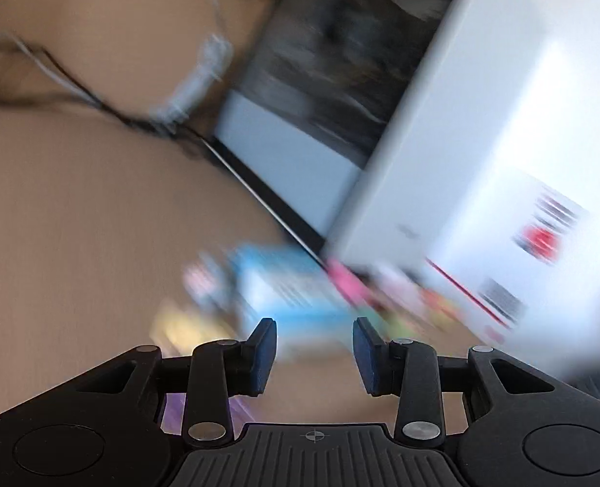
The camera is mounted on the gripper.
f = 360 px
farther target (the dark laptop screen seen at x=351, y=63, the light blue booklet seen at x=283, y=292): the dark laptop screen
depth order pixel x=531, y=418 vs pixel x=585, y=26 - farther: pixel x=585, y=26
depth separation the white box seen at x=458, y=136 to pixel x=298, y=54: 0.087 m
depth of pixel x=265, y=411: 0.186 m
